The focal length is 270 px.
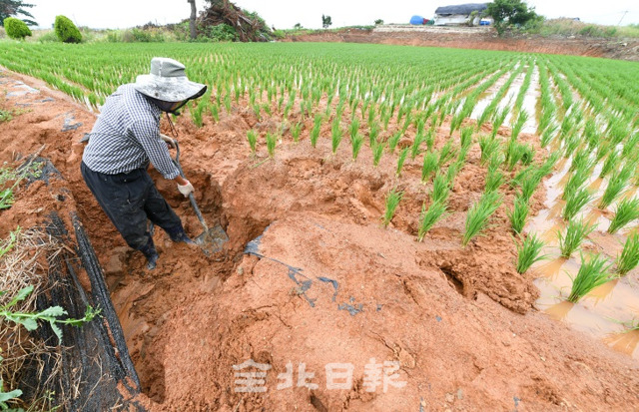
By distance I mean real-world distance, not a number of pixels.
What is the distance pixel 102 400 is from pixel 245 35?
23.2m

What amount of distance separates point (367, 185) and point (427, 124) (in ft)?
6.49

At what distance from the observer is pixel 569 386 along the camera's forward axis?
112cm

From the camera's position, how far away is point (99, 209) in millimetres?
2734

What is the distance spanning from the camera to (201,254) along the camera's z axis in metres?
2.68

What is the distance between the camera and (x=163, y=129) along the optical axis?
341 cm

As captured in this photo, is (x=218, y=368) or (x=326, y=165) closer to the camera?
(x=218, y=368)

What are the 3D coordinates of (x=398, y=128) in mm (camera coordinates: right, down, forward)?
(1051, -1031, 3609)

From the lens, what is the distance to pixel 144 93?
1.73 metres

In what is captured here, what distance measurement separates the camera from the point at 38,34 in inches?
794

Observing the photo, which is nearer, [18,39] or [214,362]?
[214,362]

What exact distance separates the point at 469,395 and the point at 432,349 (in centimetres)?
21

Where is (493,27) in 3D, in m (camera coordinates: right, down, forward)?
(16.06, -16.47, 25.12)

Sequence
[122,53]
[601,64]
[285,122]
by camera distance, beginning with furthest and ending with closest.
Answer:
[601,64] > [122,53] > [285,122]

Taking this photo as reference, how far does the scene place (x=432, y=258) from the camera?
5.96 ft

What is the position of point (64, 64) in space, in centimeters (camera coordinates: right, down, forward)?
(-608, -338, 650)

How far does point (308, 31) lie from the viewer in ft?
97.9

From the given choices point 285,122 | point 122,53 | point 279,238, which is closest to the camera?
point 279,238

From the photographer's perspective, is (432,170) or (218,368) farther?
(432,170)

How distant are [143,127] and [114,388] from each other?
4.73ft

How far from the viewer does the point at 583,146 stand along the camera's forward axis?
3314mm

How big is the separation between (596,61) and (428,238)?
69.4ft

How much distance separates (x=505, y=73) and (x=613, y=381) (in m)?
11.3
